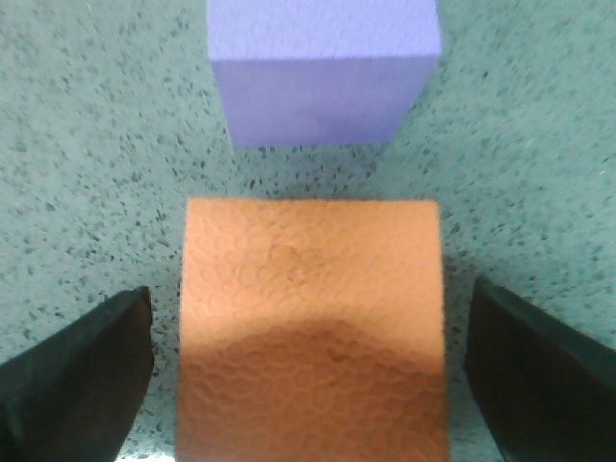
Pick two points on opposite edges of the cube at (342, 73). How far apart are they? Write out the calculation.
True size ≈ 6.0 cm
Edges: (214, 73), (429, 73)
Size in the image = 429 − 214 = 215 px
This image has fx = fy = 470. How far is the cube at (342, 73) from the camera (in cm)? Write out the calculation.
Depth = focal length × true size ÷ size in the image = 470 × 6.0 ÷ 215 = 13.1 cm
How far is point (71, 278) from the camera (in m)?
0.167
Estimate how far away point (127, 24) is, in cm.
19.1
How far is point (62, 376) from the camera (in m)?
0.071
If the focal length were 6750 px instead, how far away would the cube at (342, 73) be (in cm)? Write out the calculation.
Depth = focal length × true size ÷ size in the image = 6750 × 6.0 ÷ 215 = 188.4 cm
